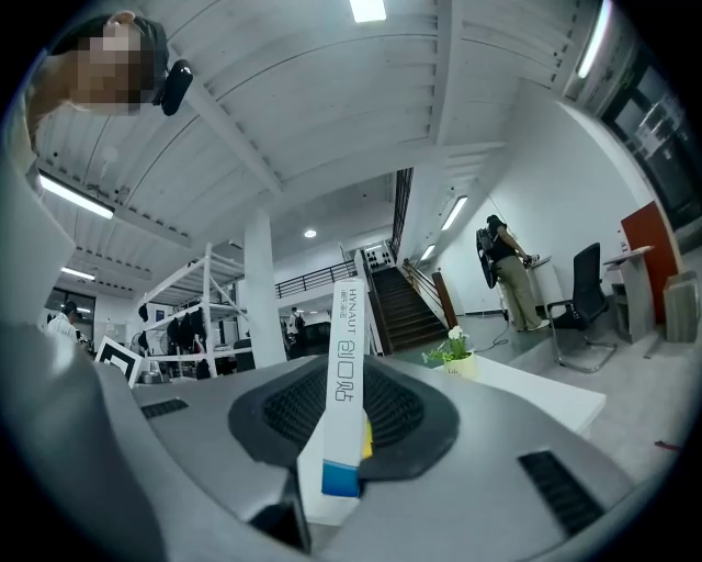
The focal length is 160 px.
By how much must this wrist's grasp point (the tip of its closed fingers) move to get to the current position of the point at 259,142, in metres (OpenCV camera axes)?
(-0.902, -1.427, 1.186)

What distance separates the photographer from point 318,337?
54.99 inches

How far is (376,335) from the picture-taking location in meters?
3.034

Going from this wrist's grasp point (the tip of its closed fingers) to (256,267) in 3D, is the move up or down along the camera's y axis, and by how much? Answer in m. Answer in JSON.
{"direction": "up", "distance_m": 0.159}

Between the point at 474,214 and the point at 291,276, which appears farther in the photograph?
the point at 291,276

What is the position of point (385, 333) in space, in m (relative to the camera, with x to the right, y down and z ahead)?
(0.702, 1.071, 3.041)

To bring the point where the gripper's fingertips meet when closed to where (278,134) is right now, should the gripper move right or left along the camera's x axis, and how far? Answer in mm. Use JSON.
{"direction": "left", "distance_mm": 699}

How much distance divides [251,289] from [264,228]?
0.788 m

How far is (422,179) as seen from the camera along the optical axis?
226.6cm

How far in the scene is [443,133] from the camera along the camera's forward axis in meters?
1.369

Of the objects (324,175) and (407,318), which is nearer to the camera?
(324,175)

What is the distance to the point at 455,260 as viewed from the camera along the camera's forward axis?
13.393 ft

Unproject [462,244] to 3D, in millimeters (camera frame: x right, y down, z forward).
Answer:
(2789, -808, 3582)

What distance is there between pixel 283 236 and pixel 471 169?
23.100ft

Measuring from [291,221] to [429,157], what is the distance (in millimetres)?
5716

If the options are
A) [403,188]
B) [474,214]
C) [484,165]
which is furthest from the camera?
[403,188]

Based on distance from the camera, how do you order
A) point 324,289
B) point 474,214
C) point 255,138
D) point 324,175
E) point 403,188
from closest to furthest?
point 255,138
point 324,175
point 474,214
point 403,188
point 324,289

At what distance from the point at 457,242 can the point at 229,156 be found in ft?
15.480

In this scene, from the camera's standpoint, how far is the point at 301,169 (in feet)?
5.826

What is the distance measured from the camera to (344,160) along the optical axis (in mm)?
1763

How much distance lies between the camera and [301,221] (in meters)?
6.443

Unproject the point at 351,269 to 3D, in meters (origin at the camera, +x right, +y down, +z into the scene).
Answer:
(0.125, -0.348, 7.535)

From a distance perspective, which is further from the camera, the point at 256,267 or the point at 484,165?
the point at 484,165

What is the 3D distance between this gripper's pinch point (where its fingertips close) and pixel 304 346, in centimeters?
140.5

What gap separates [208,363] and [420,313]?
12.680ft

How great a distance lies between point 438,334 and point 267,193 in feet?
12.089

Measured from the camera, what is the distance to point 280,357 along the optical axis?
4.999 feet
